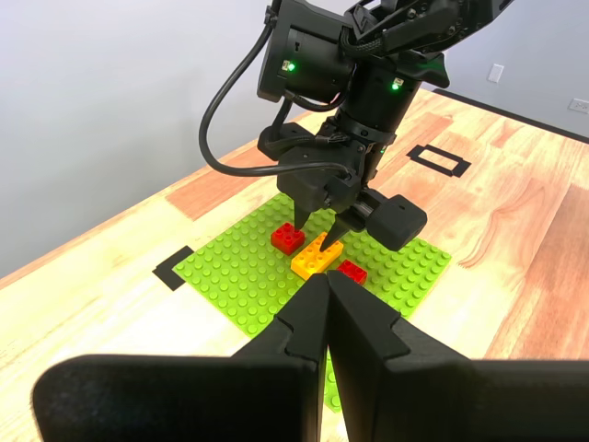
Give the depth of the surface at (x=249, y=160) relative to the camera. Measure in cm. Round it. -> 62cm
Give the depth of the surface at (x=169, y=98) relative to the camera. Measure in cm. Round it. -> 109cm
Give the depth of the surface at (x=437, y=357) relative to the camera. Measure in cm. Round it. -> 6cm
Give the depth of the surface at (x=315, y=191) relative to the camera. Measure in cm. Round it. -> 29cm
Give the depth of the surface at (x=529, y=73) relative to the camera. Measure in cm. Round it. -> 224cm
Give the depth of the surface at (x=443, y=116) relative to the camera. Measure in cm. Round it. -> 76cm
